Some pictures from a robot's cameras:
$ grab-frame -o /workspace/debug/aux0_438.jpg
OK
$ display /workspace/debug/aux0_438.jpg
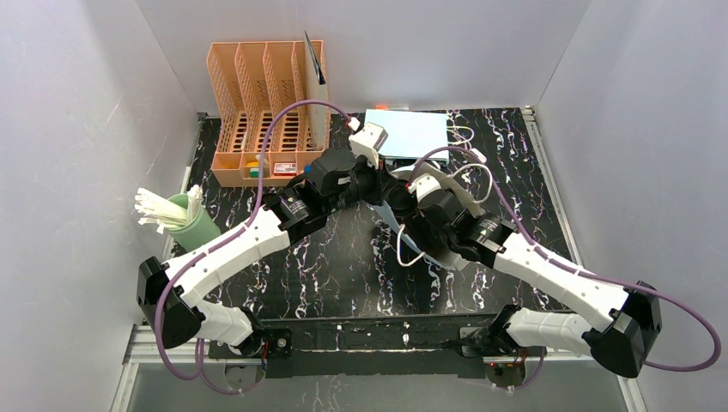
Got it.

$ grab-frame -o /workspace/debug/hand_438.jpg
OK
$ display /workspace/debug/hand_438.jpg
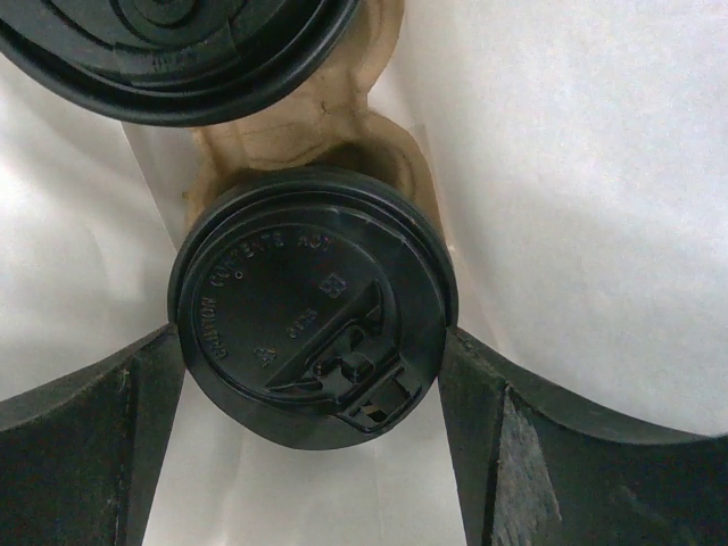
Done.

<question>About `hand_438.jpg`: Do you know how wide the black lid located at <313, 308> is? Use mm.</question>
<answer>82 millimeters</answer>
